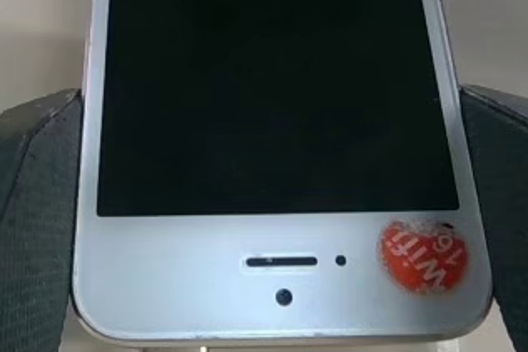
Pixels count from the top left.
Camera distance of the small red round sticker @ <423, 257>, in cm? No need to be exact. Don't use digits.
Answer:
nine centimetres
